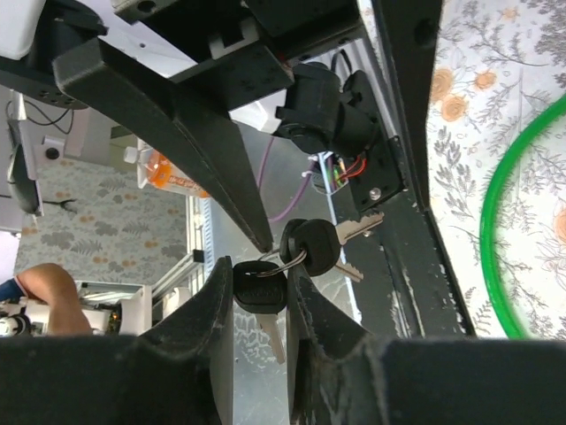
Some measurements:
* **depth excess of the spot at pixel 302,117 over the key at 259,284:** 27 centimetres.
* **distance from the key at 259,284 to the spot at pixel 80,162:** 235 centimetres.
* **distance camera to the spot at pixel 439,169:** 42 centimetres.
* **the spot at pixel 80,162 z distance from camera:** 216 centimetres.
